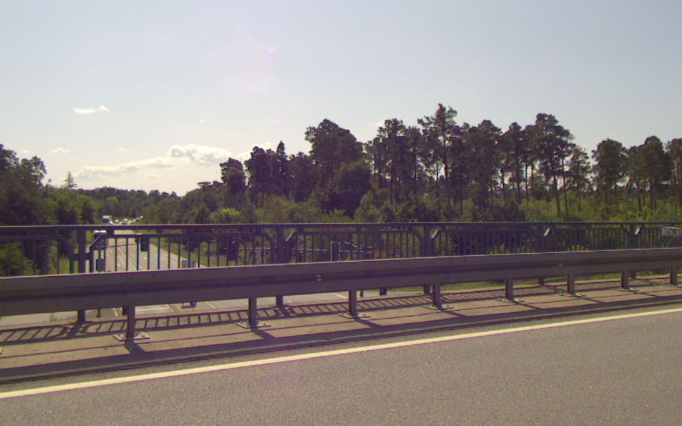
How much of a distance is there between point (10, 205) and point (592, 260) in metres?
74.2

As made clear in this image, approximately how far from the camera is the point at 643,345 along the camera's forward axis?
6820 mm

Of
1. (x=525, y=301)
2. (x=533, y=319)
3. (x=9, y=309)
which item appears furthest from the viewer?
(x=525, y=301)

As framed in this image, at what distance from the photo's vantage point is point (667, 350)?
21.7 feet

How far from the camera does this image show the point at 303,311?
24.8 ft

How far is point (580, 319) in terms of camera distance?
808cm

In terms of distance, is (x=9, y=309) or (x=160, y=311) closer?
(x=9, y=309)

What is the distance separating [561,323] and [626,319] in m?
1.10

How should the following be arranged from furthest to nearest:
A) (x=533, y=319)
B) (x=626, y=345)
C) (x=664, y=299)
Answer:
(x=664, y=299) → (x=533, y=319) → (x=626, y=345)

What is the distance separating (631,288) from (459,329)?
4399 mm

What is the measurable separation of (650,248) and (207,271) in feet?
24.5

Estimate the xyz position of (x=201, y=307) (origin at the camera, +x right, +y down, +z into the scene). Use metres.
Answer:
(-1.67, 1.08, 7.58)

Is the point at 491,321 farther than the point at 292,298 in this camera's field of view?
No

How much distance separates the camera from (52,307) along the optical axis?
546 centimetres

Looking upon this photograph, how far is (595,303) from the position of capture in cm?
899

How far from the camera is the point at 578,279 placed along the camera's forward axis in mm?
11184

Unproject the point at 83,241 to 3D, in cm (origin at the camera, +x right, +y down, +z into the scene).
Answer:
(-279, 30, 675)

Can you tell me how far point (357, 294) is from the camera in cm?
896

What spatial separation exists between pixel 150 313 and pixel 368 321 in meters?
2.48

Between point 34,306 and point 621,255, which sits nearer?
point 34,306

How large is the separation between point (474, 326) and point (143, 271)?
3.70m

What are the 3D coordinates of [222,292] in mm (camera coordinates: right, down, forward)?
(-1196, 766, 6357)

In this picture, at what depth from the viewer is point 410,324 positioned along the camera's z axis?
23.3 feet
